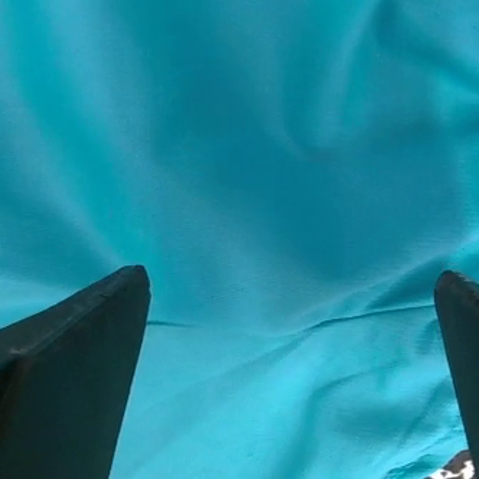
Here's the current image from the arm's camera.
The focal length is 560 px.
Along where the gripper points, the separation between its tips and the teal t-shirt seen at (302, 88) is 63 millimeters.
